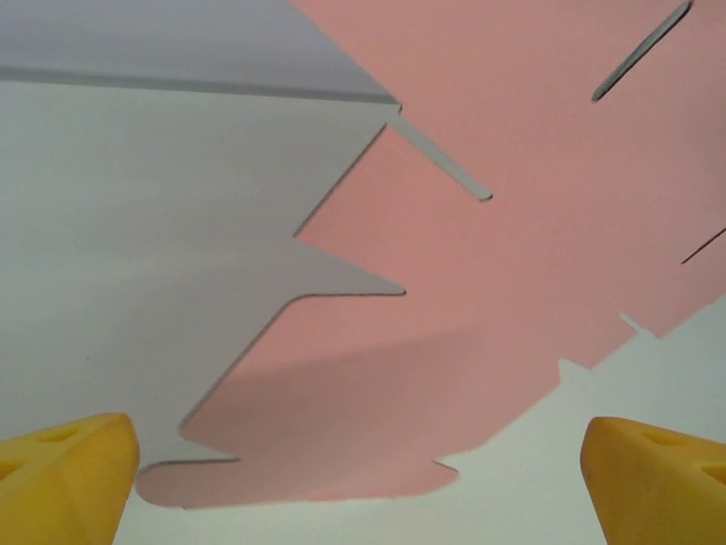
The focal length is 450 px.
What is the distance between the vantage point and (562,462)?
0.354 metres

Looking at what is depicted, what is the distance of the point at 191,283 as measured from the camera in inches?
13.47

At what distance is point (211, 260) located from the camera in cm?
36.2

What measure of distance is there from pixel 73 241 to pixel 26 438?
11.87 inches

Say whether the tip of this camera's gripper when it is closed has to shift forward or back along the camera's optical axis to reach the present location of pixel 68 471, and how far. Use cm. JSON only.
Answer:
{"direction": "back", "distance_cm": 2.0}

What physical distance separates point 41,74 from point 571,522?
2.035 ft

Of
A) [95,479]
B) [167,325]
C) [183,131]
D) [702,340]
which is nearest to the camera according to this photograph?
[95,479]

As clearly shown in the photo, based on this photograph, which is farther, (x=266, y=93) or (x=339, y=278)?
(x=266, y=93)

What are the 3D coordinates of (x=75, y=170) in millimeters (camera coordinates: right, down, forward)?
(-238, -85, 370)

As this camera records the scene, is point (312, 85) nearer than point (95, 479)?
No

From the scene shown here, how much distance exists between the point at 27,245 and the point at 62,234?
2.4cm

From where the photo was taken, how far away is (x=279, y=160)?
46.8 cm

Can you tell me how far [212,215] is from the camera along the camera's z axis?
392mm

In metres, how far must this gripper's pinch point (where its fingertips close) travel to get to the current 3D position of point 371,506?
0.226

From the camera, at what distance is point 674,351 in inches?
19.21

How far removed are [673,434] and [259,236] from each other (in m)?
0.351

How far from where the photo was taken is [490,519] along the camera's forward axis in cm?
30.8

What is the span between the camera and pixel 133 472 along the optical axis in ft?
0.308

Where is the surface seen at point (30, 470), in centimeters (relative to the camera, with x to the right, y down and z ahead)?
(-5.0, 3.0, 6.7)

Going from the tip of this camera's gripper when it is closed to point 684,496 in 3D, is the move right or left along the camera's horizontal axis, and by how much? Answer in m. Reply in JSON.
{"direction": "right", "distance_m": 0.048}

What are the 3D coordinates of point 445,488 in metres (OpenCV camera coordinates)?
(0.060, 0.151, 0.309)

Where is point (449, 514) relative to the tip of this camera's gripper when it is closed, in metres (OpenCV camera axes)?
(0.060, 0.130, 0.207)

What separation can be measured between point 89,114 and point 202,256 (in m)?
0.193

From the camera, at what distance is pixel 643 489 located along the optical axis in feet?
0.250

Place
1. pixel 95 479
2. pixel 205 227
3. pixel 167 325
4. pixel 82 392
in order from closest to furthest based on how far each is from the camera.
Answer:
pixel 95 479, pixel 82 392, pixel 167 325, pixel 205 227

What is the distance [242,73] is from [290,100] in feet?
0.222

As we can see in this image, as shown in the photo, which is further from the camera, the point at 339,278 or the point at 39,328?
the point at 339,278
